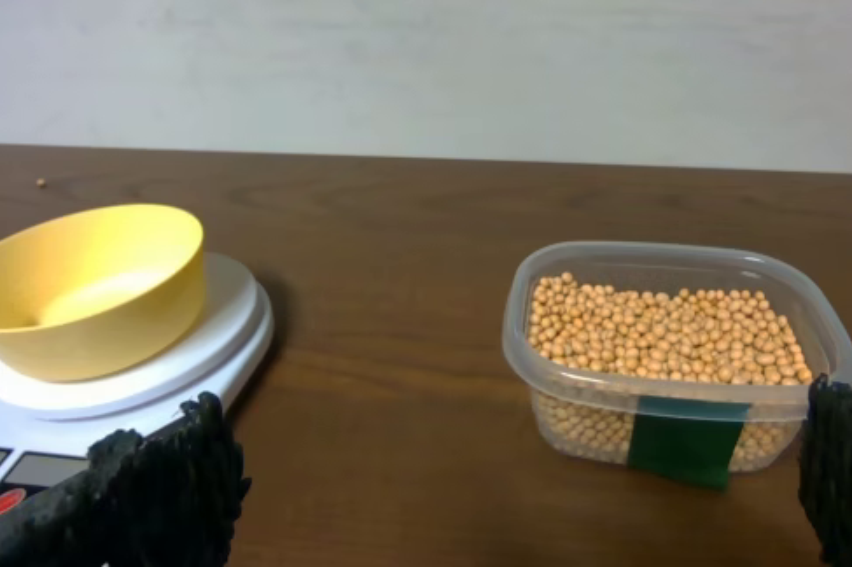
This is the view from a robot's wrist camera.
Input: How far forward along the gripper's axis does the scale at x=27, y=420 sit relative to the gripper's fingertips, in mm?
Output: Approx. 150 millimeters
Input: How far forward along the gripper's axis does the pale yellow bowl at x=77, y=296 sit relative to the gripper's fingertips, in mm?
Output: Approx. 221 millimeters
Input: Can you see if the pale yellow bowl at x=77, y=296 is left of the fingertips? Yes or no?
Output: Yes
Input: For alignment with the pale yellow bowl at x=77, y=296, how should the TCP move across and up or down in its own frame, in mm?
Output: 258 millimeters left / 95 millimeters down
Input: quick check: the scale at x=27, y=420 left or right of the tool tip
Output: Left
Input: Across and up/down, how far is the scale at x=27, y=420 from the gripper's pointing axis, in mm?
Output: 244 millimeters left / 127 millimeters down
